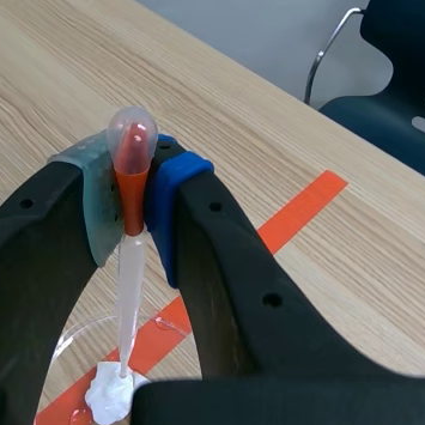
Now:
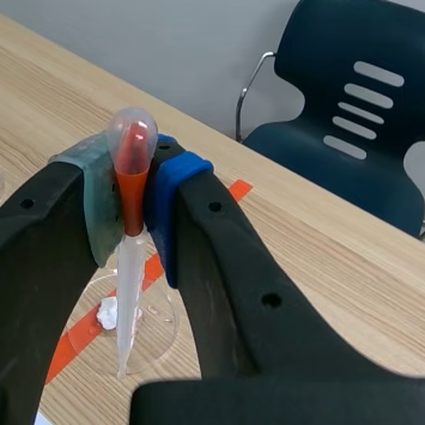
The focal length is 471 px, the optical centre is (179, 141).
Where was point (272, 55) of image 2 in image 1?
[359, 12]
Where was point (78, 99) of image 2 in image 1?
[106, 42]
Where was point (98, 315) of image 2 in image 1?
[87, 396]
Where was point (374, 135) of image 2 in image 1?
out of view
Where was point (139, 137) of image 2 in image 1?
moved
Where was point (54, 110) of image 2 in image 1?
[72, 54]
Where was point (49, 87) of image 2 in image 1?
[70, 24]
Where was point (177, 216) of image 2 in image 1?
on the gripper
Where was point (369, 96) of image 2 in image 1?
out of view
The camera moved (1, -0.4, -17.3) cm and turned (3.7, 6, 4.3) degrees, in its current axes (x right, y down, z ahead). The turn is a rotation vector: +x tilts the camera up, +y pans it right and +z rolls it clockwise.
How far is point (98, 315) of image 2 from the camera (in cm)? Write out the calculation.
Match in image 1: (87, 396)
Lens distortion: too large to triangulate
Depth ≈ 37.5 cm
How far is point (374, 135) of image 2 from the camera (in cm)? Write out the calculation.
Match in image 1: out of view, so can't triangulate
Depth ≈ 110.4 cm
